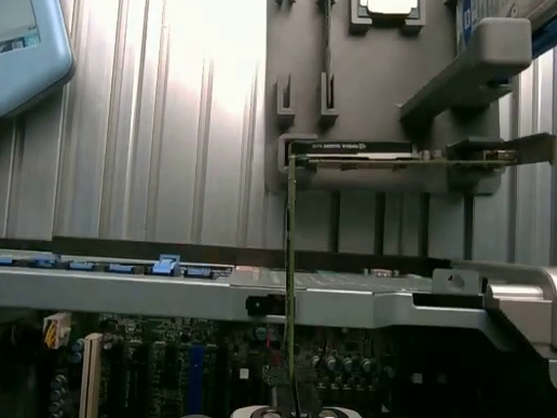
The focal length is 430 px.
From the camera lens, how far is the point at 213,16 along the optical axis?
15.01 inches

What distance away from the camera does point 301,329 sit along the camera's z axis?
344 mm

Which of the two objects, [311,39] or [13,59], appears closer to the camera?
[13,59]

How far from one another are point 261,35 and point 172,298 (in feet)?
0.898

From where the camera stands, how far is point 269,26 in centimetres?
37.7

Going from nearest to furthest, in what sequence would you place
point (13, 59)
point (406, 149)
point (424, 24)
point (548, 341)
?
point (548, 341)
point (406, 149)
point (13, 59)
point (424, 24)

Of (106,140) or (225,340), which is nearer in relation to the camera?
(225,340)

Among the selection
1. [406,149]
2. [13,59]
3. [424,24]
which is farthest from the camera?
[424,24]

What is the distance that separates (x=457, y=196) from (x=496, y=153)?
0.083 meters

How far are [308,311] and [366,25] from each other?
27.6 centimetres

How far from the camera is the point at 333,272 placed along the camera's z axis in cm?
33.9

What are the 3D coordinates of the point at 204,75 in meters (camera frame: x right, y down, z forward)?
(-0.065, -0.118, 0.376)

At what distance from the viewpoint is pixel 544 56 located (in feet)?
1.307

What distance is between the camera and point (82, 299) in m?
0.193

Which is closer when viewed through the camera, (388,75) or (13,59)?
(13,59)

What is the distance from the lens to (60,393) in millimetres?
327

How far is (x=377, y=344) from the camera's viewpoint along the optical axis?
1.139 ft

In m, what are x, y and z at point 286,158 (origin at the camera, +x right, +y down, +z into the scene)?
(0.006, -0.039, 0.333)

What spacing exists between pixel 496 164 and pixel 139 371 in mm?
315

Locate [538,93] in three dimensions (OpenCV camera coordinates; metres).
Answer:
(0.239, -0.106, 0.395)

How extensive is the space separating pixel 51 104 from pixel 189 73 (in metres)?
0.123

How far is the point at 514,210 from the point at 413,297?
0.735 feet

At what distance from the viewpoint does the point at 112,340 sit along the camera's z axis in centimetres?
33.3
